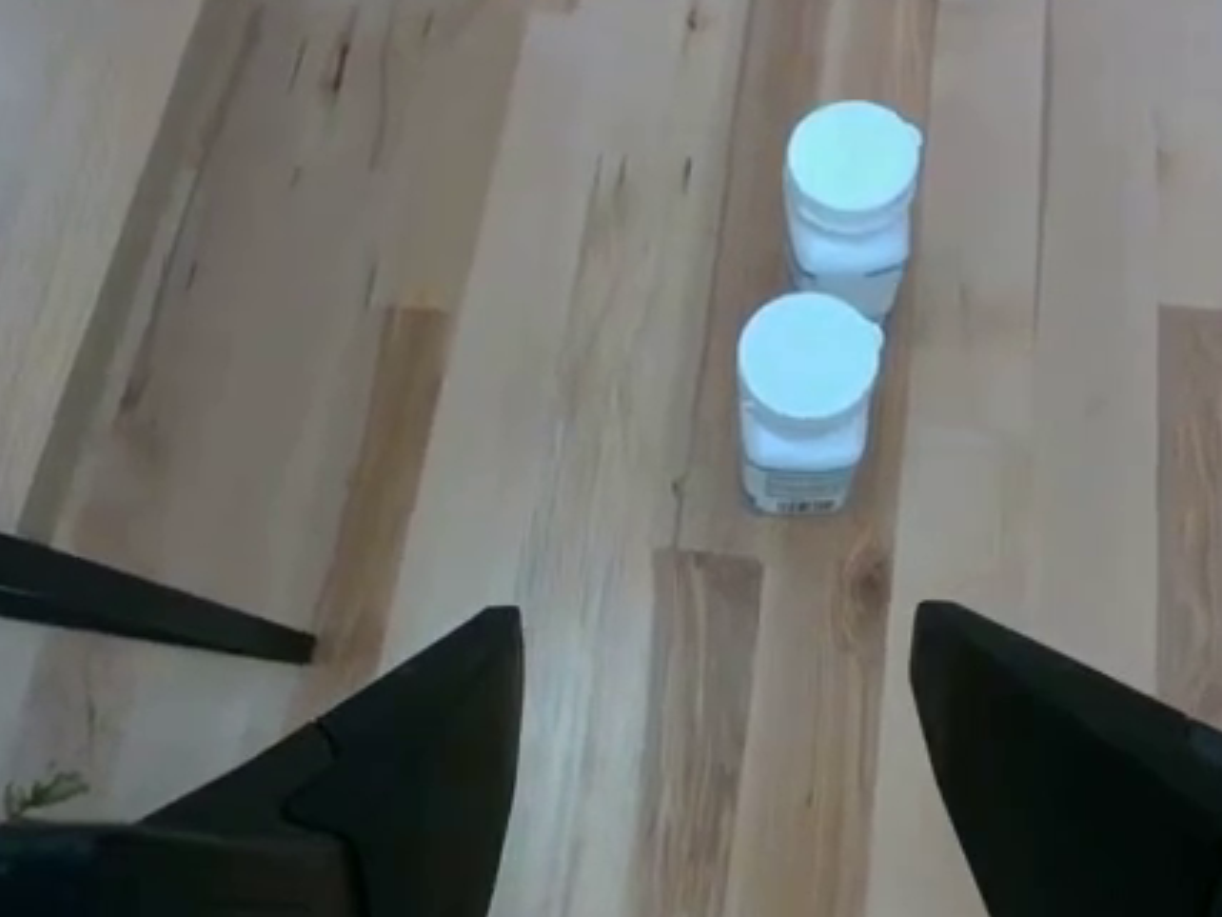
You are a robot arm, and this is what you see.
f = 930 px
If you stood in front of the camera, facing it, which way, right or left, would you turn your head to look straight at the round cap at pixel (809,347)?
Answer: left
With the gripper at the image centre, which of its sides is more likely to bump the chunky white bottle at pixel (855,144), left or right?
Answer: right
